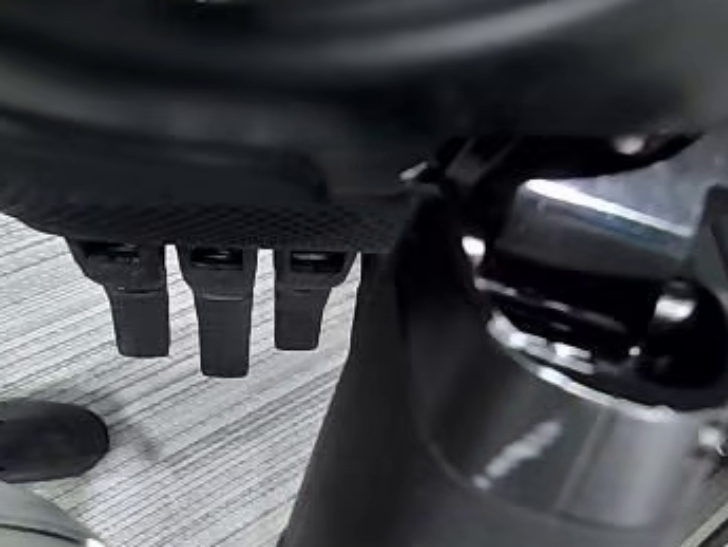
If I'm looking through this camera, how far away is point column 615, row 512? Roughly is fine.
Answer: 0.08 m.
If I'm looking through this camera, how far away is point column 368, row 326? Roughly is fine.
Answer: 0.09 m.
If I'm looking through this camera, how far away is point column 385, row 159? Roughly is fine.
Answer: 0.07 m.
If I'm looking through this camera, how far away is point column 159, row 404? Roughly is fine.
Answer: 0.61 m.
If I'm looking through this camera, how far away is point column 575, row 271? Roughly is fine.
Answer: 0.08 m.
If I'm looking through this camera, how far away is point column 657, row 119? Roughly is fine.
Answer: 0.07 m.
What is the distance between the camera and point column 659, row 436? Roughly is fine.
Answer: 0.07 m.
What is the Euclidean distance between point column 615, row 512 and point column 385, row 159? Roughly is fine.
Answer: 0.05 m.
